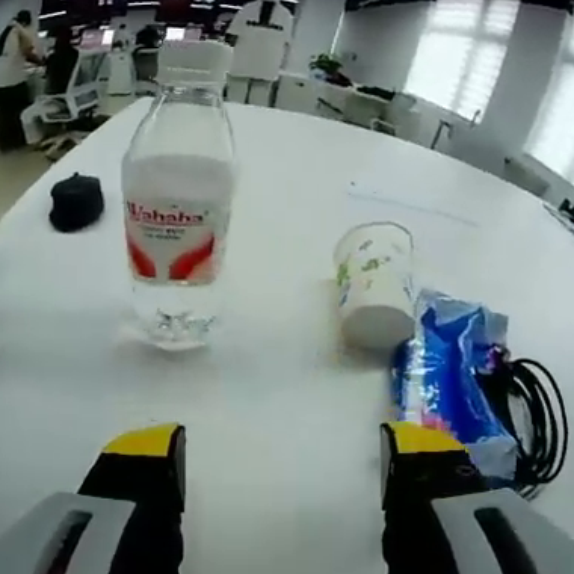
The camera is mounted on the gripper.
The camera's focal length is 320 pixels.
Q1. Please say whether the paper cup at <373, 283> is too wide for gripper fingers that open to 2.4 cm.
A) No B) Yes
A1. B)

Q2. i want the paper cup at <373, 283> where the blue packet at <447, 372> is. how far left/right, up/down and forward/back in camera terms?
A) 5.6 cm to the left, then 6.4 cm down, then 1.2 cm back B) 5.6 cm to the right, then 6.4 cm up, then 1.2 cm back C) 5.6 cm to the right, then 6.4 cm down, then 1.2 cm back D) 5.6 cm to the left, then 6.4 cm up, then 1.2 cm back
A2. C)

